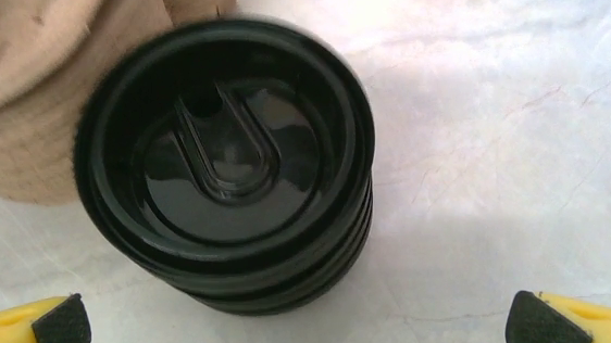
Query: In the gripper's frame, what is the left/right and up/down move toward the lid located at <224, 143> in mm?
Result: left 24, up 12
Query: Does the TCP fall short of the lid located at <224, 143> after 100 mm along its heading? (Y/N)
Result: N.
